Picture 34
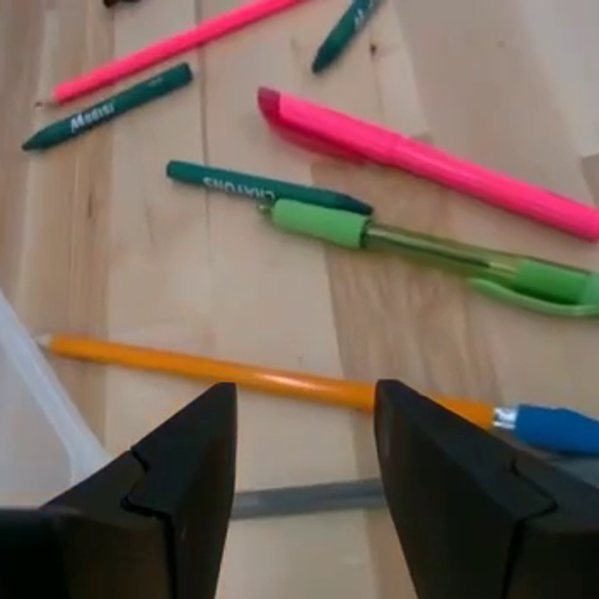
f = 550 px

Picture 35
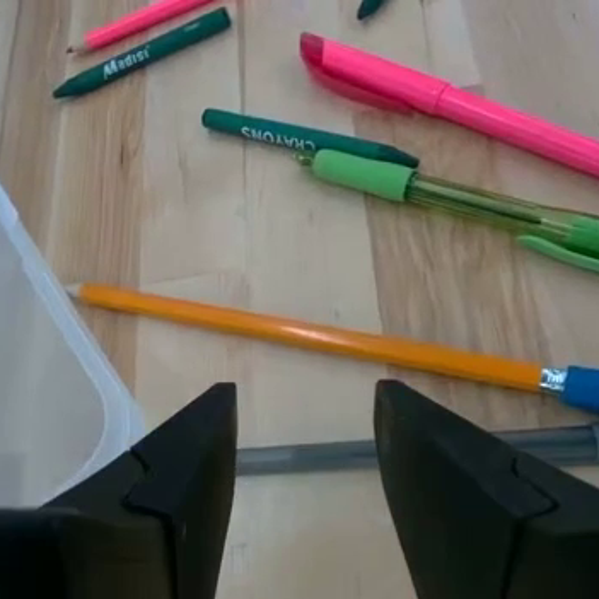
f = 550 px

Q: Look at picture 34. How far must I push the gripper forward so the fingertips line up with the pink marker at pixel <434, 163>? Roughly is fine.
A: roughly 0.10 m
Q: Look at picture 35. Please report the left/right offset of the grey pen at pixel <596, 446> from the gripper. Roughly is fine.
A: 0.08 m right
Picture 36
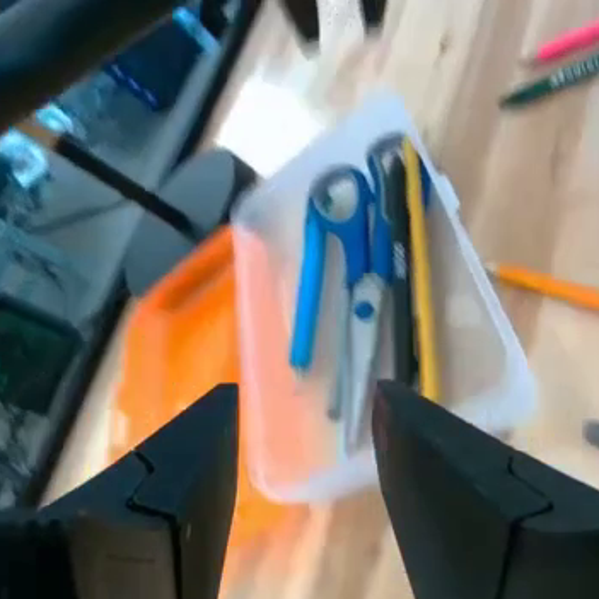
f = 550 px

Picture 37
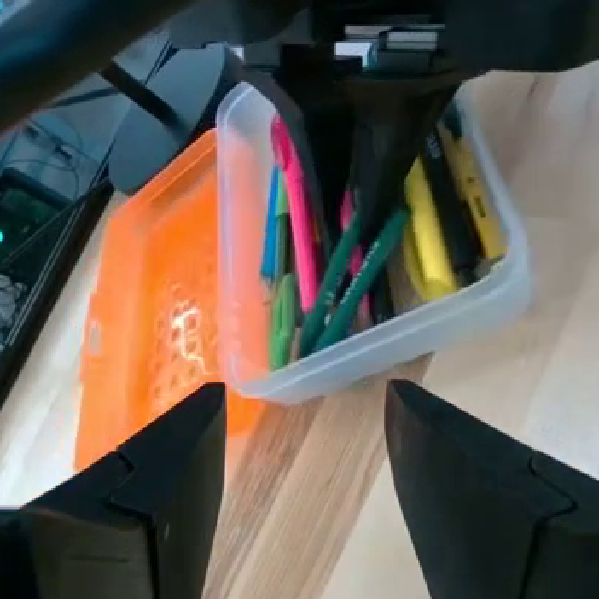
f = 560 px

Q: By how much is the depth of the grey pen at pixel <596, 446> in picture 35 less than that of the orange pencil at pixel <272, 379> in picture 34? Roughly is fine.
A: 0.04 m
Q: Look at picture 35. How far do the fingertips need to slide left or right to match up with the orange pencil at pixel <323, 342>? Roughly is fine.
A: 0.01 m right
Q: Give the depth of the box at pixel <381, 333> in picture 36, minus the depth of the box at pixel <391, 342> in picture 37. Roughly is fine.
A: 0.08 m
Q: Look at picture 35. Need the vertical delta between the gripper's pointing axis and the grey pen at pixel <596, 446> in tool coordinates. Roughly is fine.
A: 0.03 m down
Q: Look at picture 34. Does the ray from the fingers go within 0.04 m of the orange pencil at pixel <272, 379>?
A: yes
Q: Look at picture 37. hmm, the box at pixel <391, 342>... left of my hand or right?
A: right
